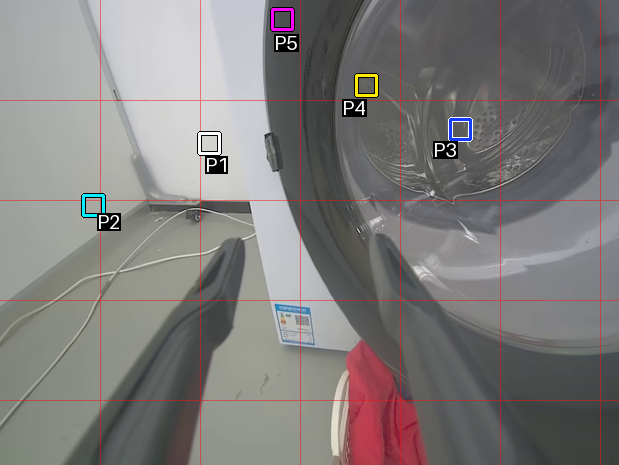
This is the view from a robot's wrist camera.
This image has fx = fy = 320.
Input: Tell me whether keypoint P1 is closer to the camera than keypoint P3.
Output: No
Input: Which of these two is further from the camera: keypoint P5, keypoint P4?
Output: Keypoint P4
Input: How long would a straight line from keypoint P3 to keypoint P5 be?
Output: 10.2 in
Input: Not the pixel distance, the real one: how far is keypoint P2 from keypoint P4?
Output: 40.0 in
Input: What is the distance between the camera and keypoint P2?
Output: 40.8 in
